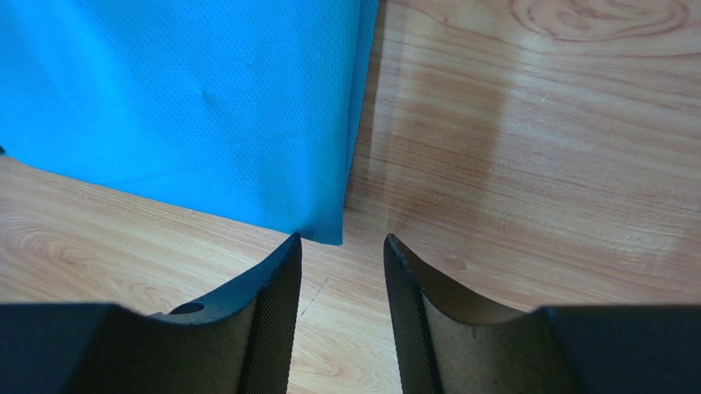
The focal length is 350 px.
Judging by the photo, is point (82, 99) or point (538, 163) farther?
point (82, 99)

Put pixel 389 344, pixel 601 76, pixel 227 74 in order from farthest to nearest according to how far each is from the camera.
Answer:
pixel 389 344 → pixel 227 74 → pixel 601 76

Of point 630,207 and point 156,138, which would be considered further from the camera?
point 156,138

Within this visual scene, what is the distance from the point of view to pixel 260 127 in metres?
0.135

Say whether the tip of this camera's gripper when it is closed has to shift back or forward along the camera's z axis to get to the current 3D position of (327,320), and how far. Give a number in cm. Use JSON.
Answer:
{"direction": "forward", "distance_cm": 3.8}

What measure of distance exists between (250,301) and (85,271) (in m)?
0.220

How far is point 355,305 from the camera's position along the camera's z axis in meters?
0.177

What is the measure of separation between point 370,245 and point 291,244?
0.149 ft

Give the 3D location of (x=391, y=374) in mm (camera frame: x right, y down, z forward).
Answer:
(25, 97, 191)

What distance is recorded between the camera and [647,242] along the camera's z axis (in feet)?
0.413

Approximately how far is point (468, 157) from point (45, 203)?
0.245 metres

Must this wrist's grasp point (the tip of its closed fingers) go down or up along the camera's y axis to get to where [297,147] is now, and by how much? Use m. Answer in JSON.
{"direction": "up", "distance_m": 0.036}

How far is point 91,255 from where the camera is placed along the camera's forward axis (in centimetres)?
22.4

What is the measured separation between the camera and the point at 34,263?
24.6 cm

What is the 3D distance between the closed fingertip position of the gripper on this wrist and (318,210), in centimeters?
1.6

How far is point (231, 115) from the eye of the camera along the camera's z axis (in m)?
0.135

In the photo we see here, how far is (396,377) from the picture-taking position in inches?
7.54

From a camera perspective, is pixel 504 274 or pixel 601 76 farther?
pixel 504 274

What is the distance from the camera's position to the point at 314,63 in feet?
0.395

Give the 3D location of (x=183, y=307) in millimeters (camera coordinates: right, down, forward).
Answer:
(-35, 24, 76)

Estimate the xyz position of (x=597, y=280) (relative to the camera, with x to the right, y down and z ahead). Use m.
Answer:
(0.098, 0.033, 0.137)

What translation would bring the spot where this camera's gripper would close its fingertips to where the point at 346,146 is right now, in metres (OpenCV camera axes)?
(0.001, -0.036, -0.014)

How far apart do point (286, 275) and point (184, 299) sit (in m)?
0.143

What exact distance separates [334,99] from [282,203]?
0.160 feet

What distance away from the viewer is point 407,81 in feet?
0.413

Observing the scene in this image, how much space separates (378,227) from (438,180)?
0.111ft

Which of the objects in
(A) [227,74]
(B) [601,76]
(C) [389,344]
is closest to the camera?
(B) [601,76]
